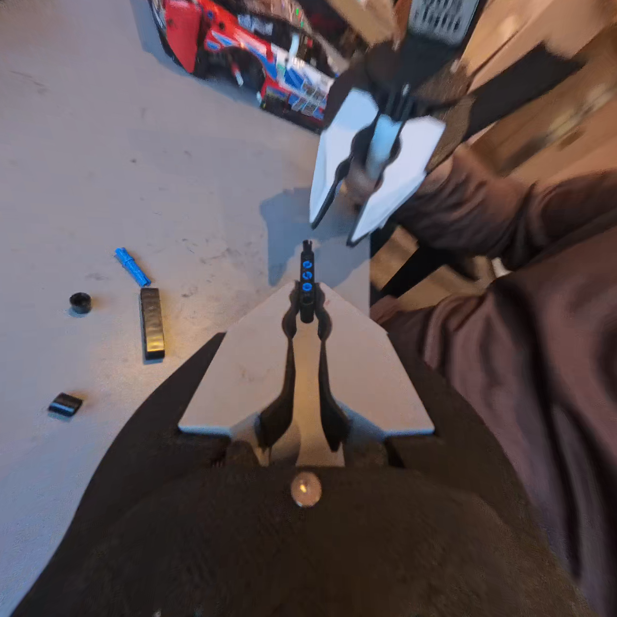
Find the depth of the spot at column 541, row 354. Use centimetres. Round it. Looks like 21 centimetres.
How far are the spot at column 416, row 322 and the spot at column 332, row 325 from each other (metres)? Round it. Roughly 0.24 metres.
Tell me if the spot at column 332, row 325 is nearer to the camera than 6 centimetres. No
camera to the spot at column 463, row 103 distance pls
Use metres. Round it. Its depth is about 0.18 metres.
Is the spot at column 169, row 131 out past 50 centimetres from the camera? No
